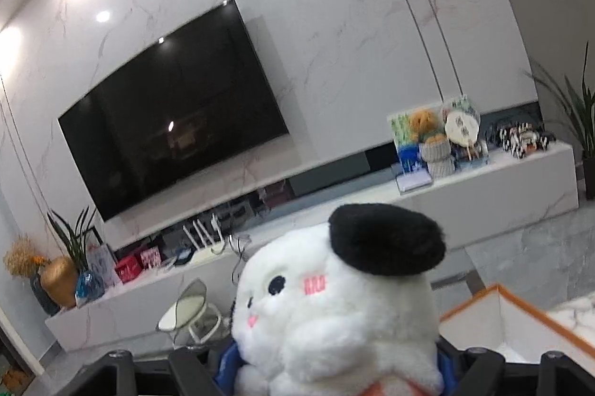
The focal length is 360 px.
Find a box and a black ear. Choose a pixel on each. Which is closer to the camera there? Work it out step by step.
Box: at (498, 320), depth ≈ 45.6 cm
Black ear: at (379, 239), depth ≈ 9.6 cm
Comparison: 9.6 < 45.6
Closer: black ear
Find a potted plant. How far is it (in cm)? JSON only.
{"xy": [585, 113], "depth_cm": 127.5}
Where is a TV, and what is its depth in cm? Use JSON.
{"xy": [190, 102], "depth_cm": 146.0}
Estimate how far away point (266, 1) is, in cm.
133.2
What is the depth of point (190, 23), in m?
1.286
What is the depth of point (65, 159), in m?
1.698
